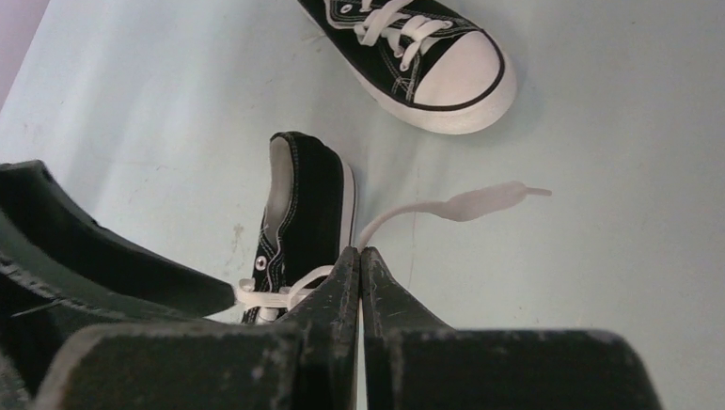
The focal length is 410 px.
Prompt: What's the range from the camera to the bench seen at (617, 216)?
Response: 26.0 cm

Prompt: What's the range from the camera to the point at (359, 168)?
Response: 34.0 cm

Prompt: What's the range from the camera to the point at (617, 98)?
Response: 27.8 cm

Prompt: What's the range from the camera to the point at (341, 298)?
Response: 9.4 cm

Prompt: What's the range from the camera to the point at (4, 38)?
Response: 60.2 cm

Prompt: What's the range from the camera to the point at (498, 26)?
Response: 32.5 cm

